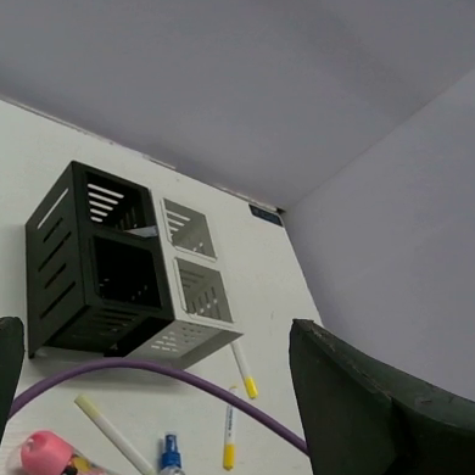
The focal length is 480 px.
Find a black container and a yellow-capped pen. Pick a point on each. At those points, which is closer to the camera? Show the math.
Black container: at (122, 313), depth ≈ 48.3 cm
Yellow-capped pen: at (230, 451), depth ≈ 63.6 cm
Compare the depths: 48.3 < 63.6
Answer: black container
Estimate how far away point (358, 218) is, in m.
1.018
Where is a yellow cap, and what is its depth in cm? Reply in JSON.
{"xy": [251, 390], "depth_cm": 72.4}
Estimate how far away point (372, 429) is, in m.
0.087
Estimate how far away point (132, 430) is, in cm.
56.1
